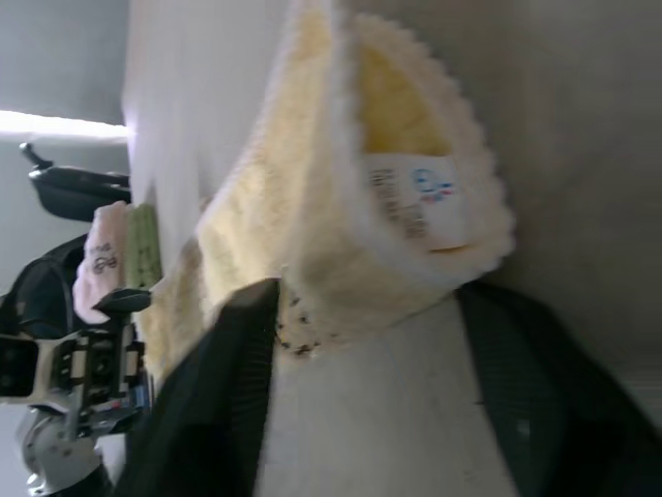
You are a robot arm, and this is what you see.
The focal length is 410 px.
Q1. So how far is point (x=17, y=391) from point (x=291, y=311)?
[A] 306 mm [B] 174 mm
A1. A

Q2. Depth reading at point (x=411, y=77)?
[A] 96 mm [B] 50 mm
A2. A

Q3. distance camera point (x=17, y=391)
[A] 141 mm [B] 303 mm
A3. B

